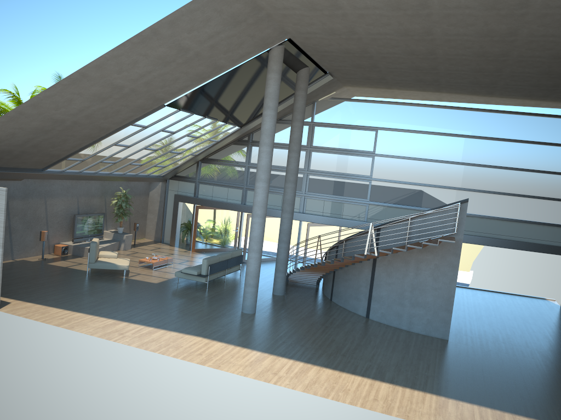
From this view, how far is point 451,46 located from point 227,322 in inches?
332

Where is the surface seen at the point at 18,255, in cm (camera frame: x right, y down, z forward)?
(-855, 149, 1584)

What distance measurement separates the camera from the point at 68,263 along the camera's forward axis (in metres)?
16.0

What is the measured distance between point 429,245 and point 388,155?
5.98 meters

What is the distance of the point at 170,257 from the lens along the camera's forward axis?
680 inches

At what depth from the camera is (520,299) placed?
1820cm

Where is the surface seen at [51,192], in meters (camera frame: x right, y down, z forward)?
(-7.92, -0.62, 16.81)

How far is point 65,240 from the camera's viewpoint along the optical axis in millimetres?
17703

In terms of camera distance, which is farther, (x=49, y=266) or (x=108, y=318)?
(x=49, y=266)

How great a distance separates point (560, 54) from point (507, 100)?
625cm

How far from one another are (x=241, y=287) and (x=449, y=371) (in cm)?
708

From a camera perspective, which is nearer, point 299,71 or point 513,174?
point 299,71

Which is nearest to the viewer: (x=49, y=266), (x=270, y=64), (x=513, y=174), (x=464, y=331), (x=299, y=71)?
(x=270, y=64)

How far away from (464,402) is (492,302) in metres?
9.37

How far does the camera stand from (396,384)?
928 cm

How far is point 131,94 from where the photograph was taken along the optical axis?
11.9m

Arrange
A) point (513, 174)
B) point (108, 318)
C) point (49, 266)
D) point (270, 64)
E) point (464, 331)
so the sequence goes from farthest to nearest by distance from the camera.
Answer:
point (513, 174) > point (49, 266) > point (464, 331) > point (270, 64) > point (108, 318)

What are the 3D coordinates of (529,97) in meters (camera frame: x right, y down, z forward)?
(8.23, -3.74, 16.05)

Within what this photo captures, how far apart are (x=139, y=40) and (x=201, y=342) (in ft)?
20.8

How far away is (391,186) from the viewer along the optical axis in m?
17.7

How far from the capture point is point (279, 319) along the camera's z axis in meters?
12.6

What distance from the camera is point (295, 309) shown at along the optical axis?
13609mm

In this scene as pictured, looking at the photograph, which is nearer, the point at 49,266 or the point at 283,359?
the point at 283,359
